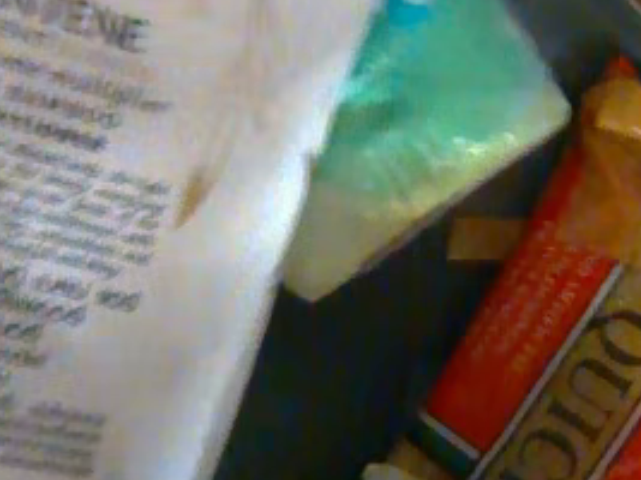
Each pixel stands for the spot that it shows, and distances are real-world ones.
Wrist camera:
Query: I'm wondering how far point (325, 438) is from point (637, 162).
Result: 7.3 cm
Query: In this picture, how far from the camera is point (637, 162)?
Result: 12.7 cm
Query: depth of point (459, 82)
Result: 11.6 cm
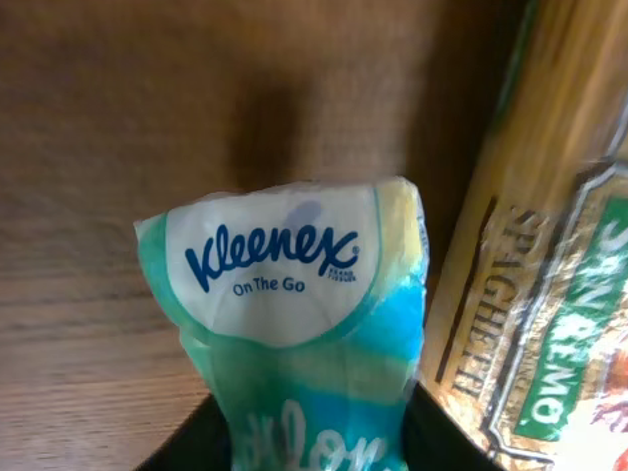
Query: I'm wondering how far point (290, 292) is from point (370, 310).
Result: 1.3 cm
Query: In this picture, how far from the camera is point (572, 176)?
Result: 8.9 cm
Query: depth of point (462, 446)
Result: 6.3 cm
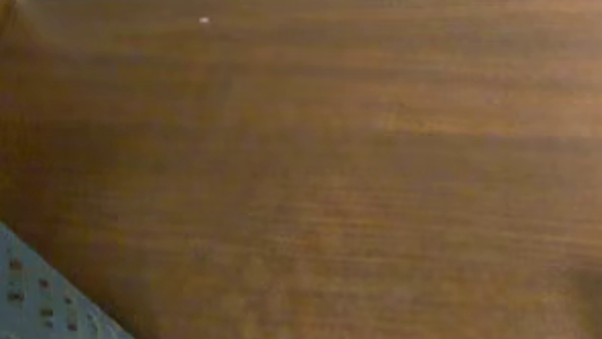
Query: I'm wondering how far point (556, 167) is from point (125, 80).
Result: 37.9 cm
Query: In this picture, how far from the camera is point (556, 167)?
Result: 45.4 cm
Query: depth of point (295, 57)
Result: 57.2 cm
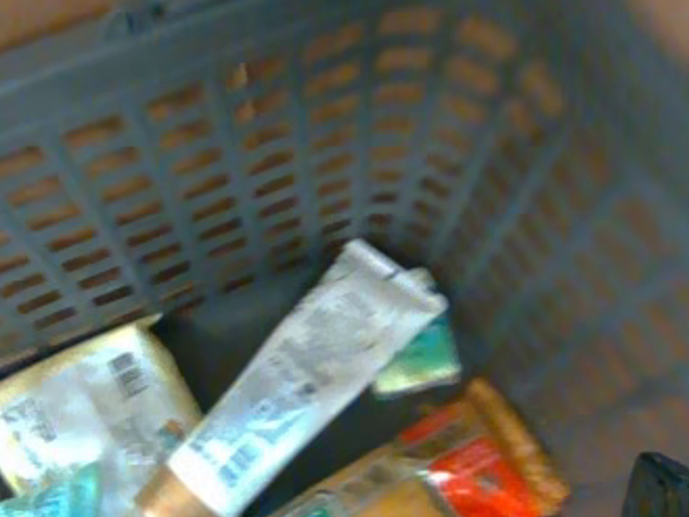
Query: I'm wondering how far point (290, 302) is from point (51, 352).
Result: 15.5 cm
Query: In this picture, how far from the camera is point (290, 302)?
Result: 45.8 cm
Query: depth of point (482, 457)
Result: 39.8 cm
